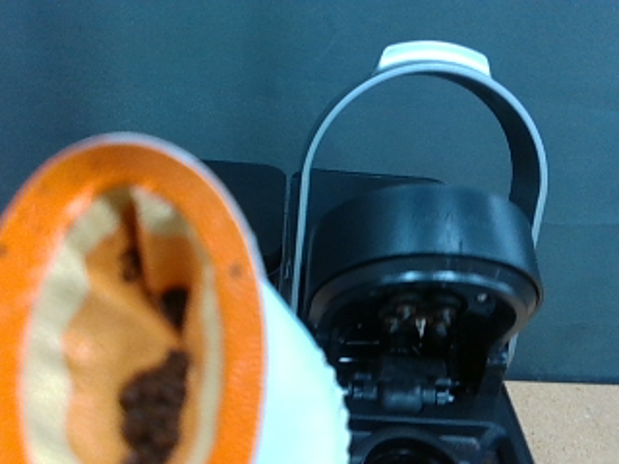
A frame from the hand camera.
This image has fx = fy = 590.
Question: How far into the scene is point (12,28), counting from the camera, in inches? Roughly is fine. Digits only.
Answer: 20

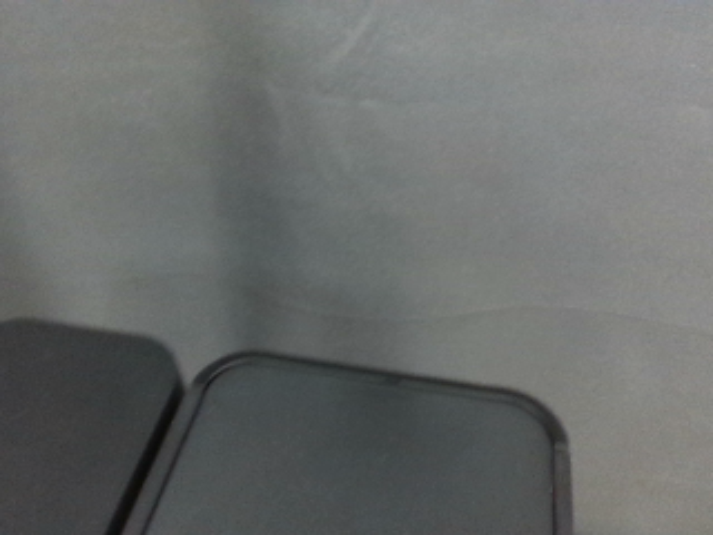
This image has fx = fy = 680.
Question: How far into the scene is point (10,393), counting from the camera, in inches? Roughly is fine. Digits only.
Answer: 8

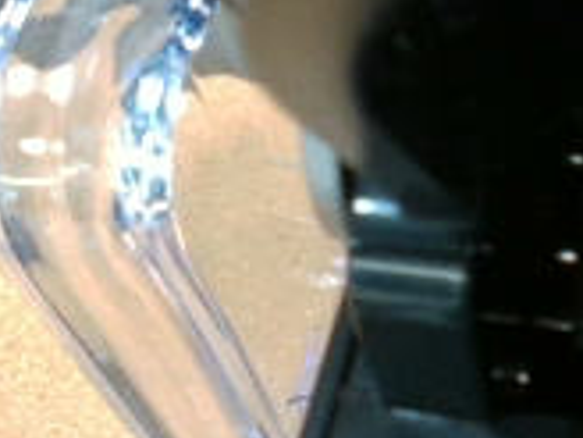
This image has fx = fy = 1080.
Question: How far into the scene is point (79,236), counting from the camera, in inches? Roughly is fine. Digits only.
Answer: 6

